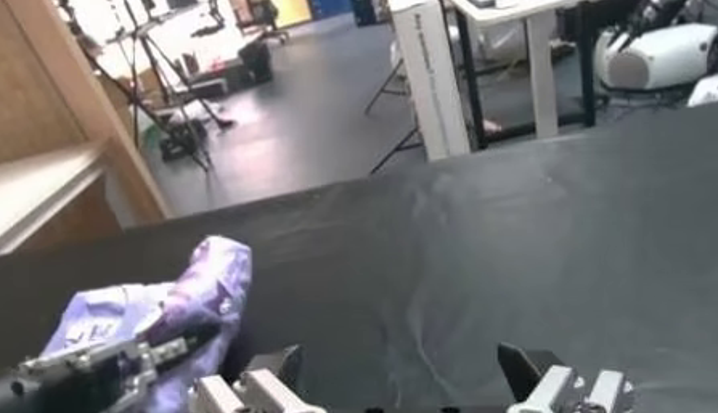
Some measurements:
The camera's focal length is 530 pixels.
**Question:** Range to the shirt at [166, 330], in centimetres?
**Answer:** 37.0 cm

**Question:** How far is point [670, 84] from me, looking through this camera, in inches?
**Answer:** 97.5 in

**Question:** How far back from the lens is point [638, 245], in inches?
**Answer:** 17.4 in

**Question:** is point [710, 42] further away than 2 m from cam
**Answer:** Yep

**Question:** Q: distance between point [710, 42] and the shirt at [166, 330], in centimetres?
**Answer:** 280.5 cm

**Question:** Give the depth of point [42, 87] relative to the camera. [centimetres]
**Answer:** 152.7 cm

